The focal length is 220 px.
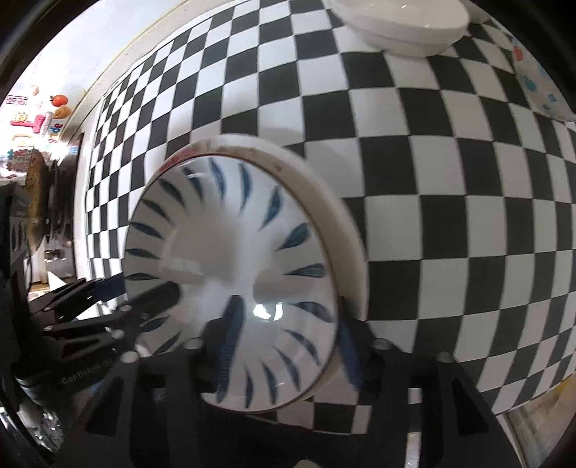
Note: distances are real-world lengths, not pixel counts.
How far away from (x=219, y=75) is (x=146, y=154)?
129 mm

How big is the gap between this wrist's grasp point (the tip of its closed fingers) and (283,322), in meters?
0.016

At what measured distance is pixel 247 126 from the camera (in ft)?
0.563

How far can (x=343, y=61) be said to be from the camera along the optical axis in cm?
13.7

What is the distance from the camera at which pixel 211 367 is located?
0.215 feet

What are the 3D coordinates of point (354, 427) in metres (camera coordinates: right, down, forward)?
(0.067, 0.182, 0.162)

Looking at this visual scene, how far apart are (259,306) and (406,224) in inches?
4.64

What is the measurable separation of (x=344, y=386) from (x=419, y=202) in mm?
164

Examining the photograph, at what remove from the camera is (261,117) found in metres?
0.166

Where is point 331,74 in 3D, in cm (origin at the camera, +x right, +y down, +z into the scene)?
(3.6, -14.3, 14.3)

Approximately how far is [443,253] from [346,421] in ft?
0.588

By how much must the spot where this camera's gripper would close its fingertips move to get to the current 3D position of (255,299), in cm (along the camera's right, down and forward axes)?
(-2.3, 0.0, 2.0)

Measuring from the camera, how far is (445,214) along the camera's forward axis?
0.427 feet

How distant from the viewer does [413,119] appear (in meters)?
0.129

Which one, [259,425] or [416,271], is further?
[259,425]

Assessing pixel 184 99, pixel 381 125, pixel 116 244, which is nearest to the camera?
pixel 381 125

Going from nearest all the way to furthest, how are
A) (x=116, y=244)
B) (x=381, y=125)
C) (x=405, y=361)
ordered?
(x=405, y=361) < (x=381, y=125) < (x=116, y=244)

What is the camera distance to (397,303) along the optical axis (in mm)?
148

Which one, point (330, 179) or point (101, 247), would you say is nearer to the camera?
point (330, 179)

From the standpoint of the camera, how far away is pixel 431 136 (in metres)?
0.126

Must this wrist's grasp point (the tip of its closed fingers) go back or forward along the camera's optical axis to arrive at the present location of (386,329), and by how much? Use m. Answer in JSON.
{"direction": "forward", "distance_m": 0.023}

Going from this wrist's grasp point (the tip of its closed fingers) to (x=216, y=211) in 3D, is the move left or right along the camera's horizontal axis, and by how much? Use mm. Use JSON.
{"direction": "left", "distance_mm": 50}

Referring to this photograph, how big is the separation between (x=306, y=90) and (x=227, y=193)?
110 millimetres

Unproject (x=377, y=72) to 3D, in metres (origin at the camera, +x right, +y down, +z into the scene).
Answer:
(0.073, -0.142, 0.131)

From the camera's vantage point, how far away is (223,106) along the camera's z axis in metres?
0.177

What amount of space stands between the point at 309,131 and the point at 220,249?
0.366 feet

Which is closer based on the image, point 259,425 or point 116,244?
point 259,425
